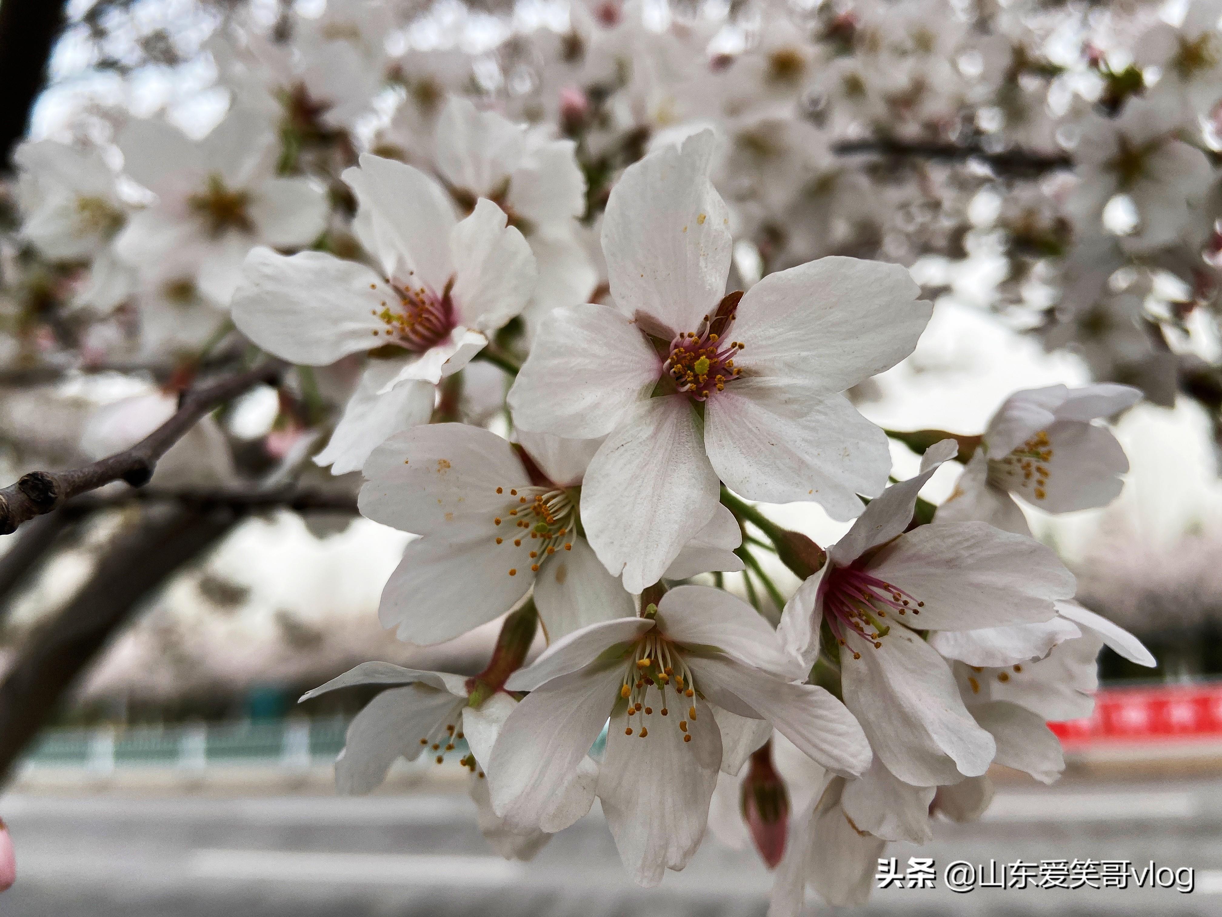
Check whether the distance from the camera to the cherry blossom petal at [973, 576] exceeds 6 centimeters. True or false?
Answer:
true
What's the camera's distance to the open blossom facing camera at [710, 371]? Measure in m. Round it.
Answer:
0.10 meters
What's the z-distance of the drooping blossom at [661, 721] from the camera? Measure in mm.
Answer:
98 millimeters
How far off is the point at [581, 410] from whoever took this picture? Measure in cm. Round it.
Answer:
9 centimeters
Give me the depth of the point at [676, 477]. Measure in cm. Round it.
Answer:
9 centimeters
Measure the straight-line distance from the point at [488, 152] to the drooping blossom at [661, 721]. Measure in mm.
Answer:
69 millimeters
